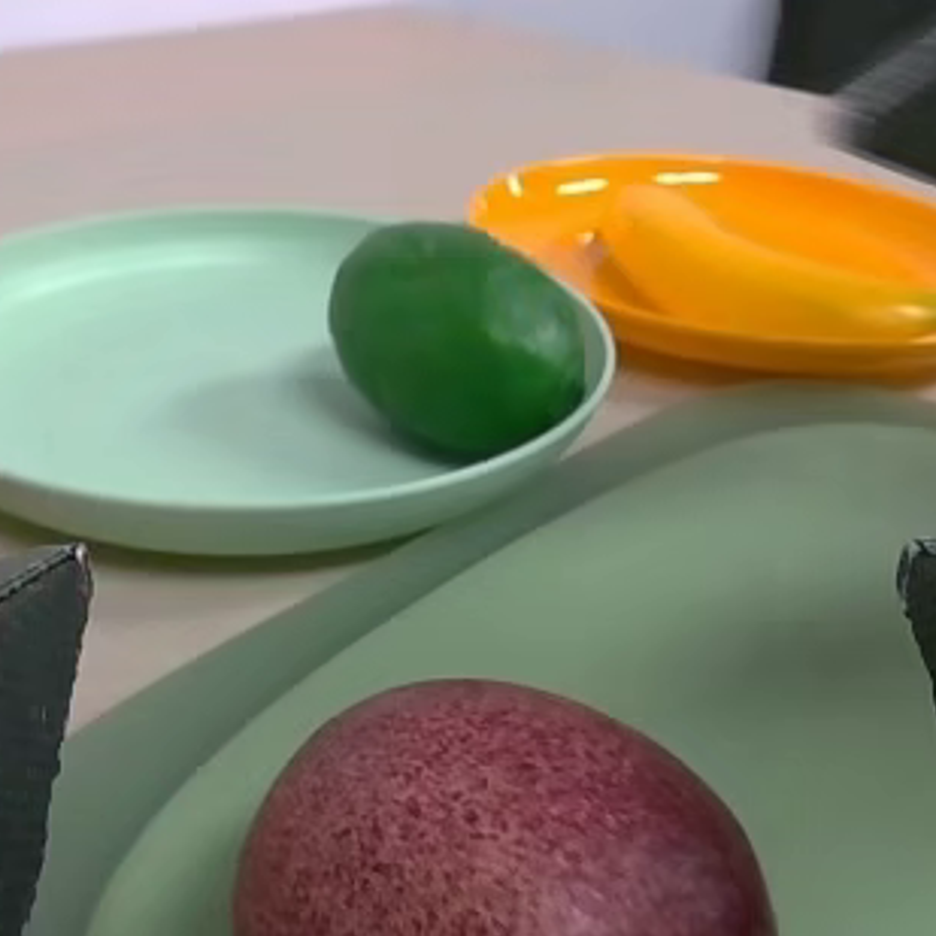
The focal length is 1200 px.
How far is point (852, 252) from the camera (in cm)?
45.2
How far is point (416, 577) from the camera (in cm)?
25.8
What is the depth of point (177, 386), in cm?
33.2
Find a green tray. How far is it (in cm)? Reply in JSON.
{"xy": [689, 580], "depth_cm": 26.1}
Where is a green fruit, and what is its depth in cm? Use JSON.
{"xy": [461, 340], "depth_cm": 29.0}
